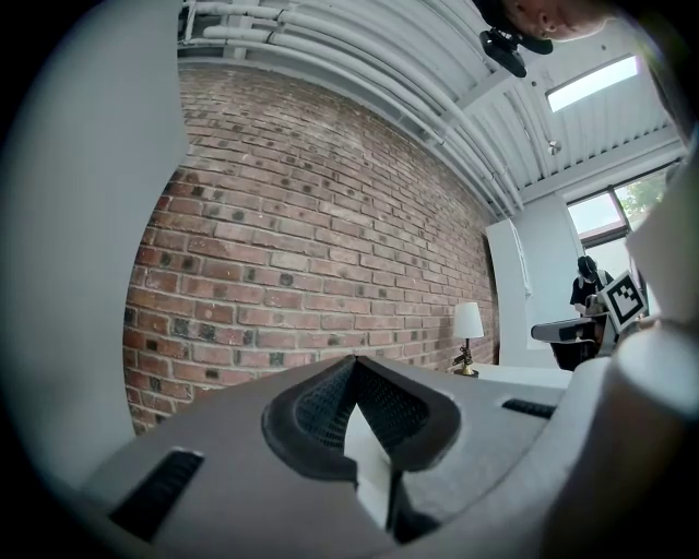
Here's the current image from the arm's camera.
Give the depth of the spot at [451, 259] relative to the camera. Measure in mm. ~933 millimeters.
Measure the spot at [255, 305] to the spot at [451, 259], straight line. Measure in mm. ~1049 millimeters.
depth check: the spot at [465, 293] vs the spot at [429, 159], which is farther The spot at [429, 159].
